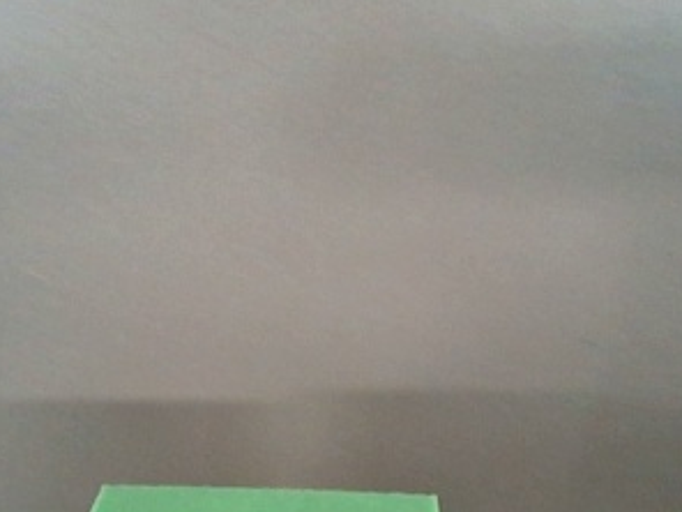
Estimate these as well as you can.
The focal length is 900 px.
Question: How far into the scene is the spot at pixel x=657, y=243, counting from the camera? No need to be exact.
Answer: about 22 cm

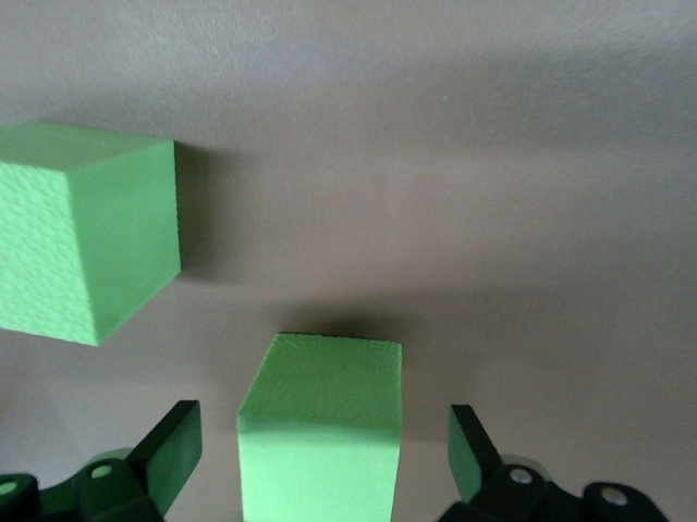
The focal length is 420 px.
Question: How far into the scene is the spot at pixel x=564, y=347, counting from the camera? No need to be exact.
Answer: about 19 cm

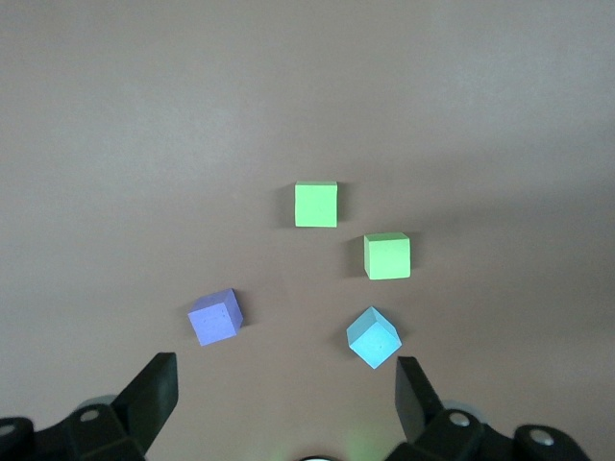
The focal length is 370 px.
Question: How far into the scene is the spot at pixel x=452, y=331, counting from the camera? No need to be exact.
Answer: about 64 cm

